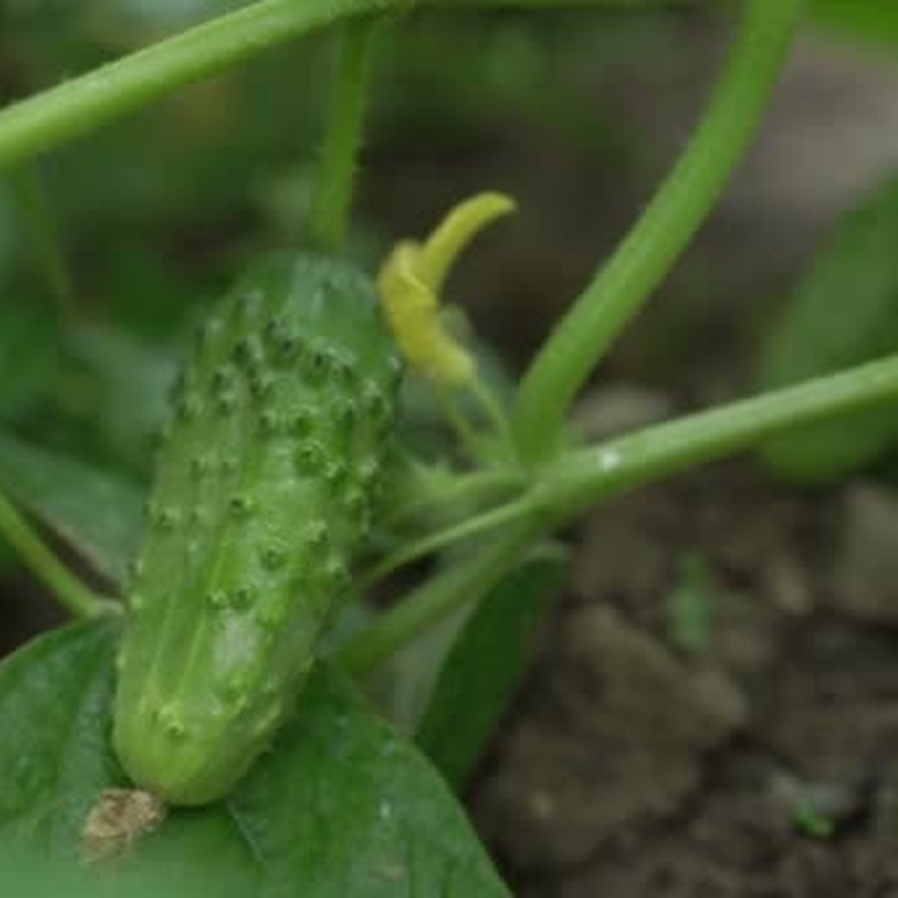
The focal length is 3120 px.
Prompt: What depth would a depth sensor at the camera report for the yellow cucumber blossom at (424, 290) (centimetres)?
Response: I'd estimate 44.2 cm.

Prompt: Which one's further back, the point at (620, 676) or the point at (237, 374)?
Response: Looks like the point at (620, 676).

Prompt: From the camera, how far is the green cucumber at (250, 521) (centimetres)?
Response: It's 41.8 cm away.

